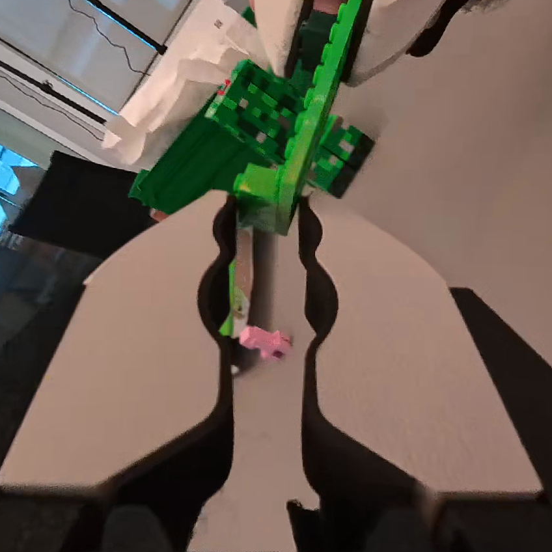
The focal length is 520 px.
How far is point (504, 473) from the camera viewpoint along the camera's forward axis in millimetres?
68

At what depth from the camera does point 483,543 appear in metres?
0.06

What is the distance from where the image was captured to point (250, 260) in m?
0.59

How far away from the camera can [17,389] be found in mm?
76

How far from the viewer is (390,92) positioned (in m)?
0.53

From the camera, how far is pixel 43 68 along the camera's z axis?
4214 mm

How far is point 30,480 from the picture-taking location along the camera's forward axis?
65 millimetres

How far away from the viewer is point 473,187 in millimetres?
367
